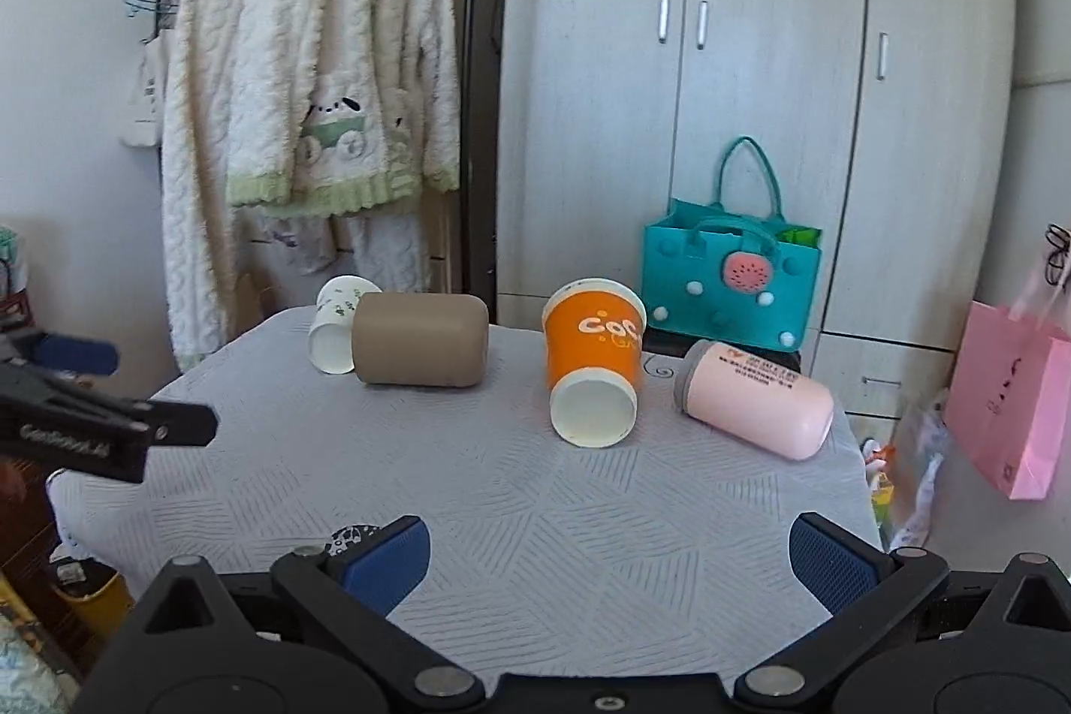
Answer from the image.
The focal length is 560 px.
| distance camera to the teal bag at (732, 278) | 34.4 inches |
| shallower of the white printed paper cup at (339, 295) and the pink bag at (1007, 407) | the white printed paper cup |
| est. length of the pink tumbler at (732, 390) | 4.6 inches |
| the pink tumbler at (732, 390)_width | 2.3 inches |
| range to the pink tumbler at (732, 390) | 15.4 inches |
